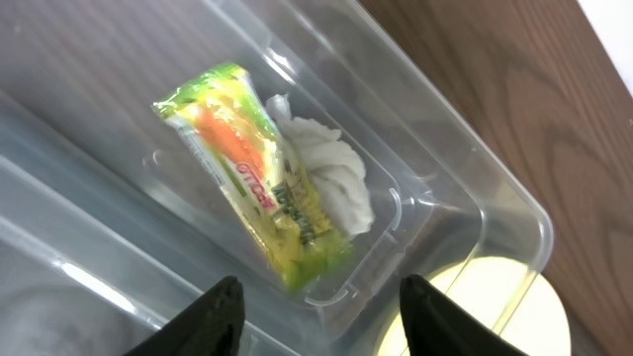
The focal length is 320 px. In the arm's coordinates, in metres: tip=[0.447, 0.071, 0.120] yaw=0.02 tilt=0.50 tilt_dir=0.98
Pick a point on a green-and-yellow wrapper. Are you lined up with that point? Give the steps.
Green-and-yellow wrapper: pixel (214, 112)
Where the gripper would land: (268, 228)
Offset right in the picture ≈ -0.030 m
Offset up in the picture ≈ 0.065 m
Picture right, in the arm's axes = (cos(yaw), sin(yaw)) = (cos(0.02), sin(0.02)) = (1.000, 0.020)
Picture up, in the arm's axes = (-sin(yaw), cos(yaw)) = (-0.020, 1.000)
Move = offset right × picture right + offset up × picture up = -0.030 × (1.000, 0.020) + 0.065 × (-0.020, 1.000) = (-0.031, 0.064) m
New position = tip + move = (0.447, 0.071) + (-0.031, 0.064) = (0.416, 0.135) m
Distance to move = √((-0.031)² + 0.064²) = 0.071 m
Lined up (within 0.02 m)? 0.071 ≥ 0.02, so no
